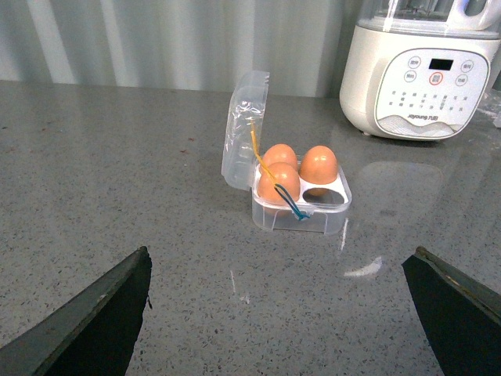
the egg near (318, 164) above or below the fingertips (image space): above
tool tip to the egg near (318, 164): 9.4 in
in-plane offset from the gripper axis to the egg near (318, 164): right: 2.5 in, down: 2.7 in
